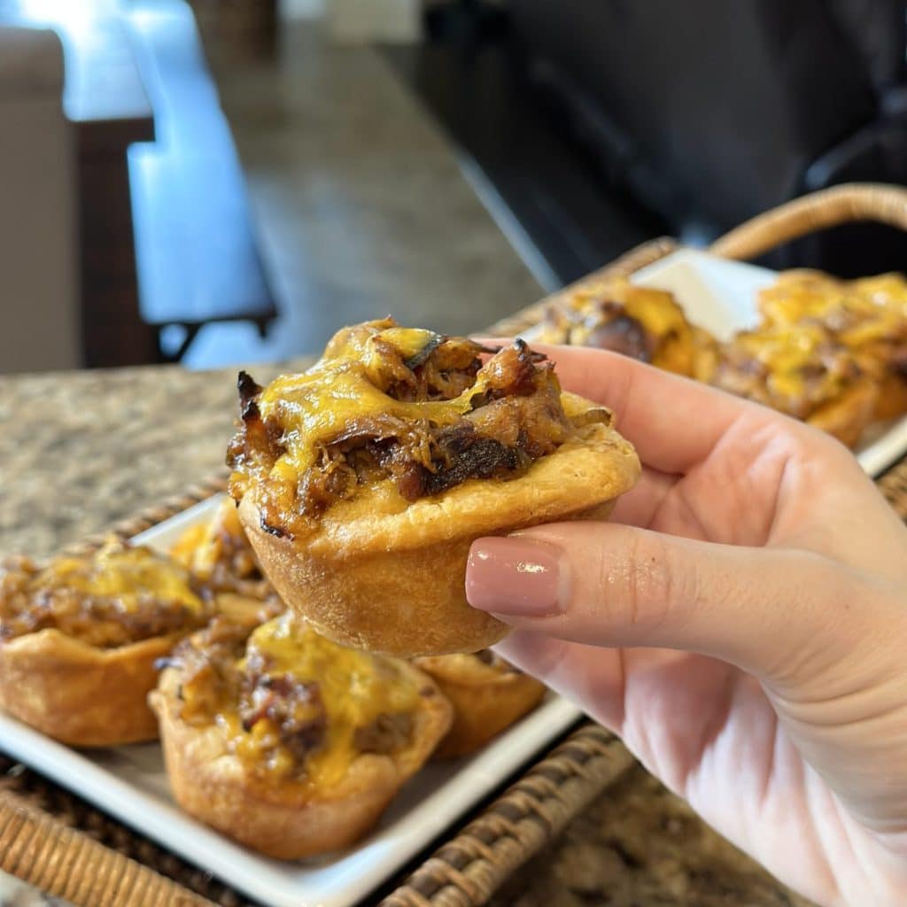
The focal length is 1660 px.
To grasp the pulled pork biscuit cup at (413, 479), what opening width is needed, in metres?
approx. 0.062 m
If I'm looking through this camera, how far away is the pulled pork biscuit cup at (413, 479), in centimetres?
approx. 26.3 cm
